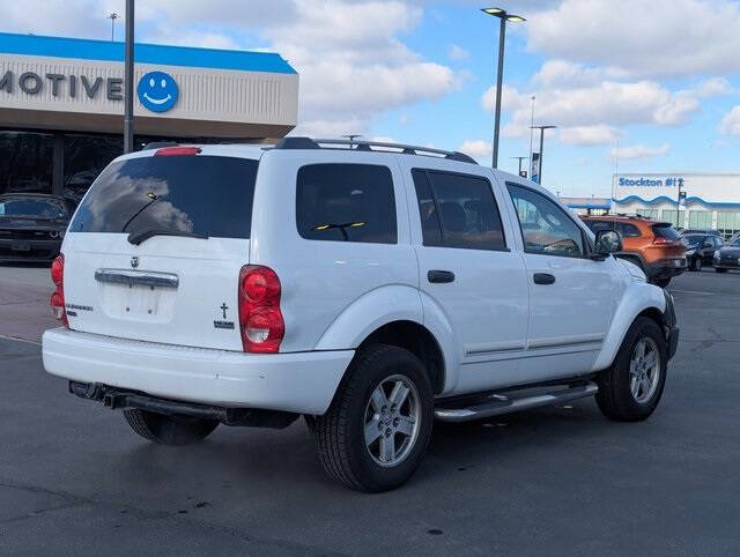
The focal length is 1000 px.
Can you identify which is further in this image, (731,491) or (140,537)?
(731,491)

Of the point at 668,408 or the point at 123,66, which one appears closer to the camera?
the point at 668,408

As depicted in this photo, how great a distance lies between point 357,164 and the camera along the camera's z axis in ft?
19.5

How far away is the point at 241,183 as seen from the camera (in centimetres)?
545

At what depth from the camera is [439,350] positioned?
6.07 m

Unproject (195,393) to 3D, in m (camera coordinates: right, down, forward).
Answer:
(-0.91, 0.60, 5.20)

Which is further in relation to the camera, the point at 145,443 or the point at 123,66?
the point at 123,66

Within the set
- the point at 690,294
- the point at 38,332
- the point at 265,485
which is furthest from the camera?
the point at 690,294

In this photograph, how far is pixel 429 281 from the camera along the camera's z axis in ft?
19.6

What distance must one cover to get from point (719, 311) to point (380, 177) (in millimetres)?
13529

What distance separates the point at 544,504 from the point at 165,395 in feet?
7.14

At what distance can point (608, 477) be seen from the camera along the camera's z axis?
245 inches

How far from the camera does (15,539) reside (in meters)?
4.84

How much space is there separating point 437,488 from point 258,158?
219 centimetres

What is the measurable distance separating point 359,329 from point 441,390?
0.99m

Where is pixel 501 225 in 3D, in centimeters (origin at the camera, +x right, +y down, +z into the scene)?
(88, -35, 673)

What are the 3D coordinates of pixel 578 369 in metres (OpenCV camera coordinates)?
(1.52, 0.66, 7.31)

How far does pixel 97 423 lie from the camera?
7.43 metres

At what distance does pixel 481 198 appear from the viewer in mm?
6695

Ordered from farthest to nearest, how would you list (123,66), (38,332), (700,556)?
(123,66)
(38,332)
(700,556)

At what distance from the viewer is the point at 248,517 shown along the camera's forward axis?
527 cm

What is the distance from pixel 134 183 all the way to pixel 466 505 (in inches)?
105

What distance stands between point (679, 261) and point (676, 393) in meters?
14.3
